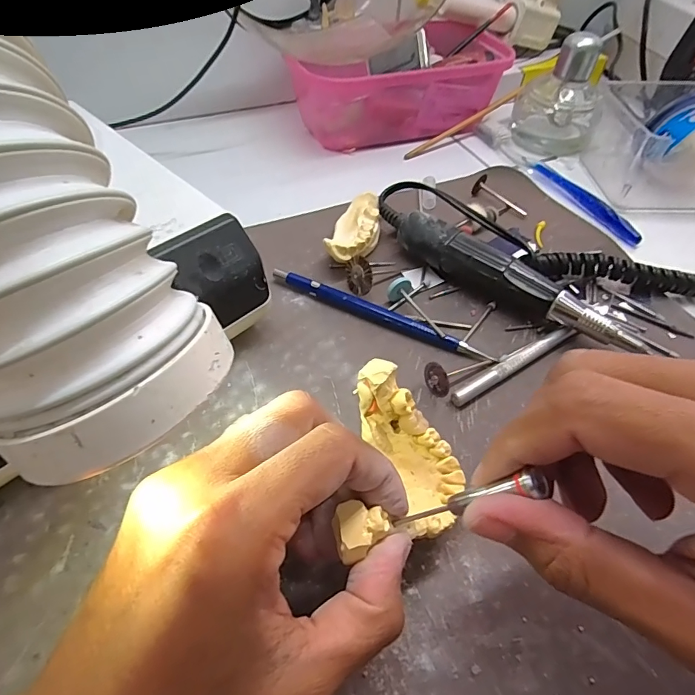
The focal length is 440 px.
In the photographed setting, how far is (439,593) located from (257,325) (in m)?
0.16

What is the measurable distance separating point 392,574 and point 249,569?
5.4 centimetres

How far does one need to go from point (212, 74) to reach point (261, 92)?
0.05 metres

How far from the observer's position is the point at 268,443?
136mm

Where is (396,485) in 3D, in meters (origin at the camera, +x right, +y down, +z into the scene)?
(0.017, 0.047, 0.149)

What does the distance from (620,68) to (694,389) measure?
1.743ft

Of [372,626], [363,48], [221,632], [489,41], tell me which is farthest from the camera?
[489,41]

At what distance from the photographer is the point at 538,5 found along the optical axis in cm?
43.1

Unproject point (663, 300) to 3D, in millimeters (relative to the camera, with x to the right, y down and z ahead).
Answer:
(202, -30, 279)

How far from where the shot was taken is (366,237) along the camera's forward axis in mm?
279

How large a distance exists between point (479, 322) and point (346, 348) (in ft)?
0.27

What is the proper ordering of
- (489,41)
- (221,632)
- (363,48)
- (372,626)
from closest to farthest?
(221,632) < (372,626) < (363,48) < (489,41)

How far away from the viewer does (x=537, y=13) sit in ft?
1.41

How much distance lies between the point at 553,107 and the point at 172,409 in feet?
1.37

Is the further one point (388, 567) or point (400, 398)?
point (400, 398)

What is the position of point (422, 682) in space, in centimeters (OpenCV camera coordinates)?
(2.7, 11.9, 15.6)

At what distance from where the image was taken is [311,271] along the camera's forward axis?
0.942 ft

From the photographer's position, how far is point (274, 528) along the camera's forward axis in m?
0.11

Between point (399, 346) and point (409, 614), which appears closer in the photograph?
point (409, 614)

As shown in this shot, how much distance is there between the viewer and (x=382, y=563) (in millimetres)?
140

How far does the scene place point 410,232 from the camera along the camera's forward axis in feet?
0.92

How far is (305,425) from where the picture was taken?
14.5 cm

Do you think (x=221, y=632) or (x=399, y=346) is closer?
(x=221, y=632)
